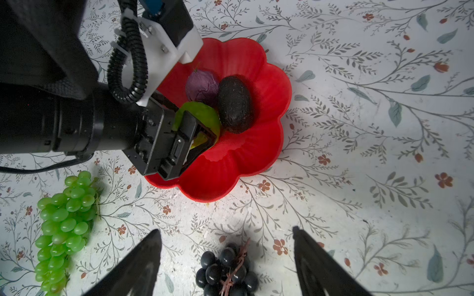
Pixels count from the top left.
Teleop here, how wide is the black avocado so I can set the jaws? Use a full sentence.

The span of the black avocado from edge to edge is 5.0 centimetres.

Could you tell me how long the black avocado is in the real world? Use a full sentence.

In the real world, the longest dimension of the black avocado is about 8.3 centimetres.

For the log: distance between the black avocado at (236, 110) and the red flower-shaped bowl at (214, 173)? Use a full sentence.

The segment joining the black avocado at (236, 110) and the red flower-shaped bowl at (214, 173) has a length of 9.5 centimetres.

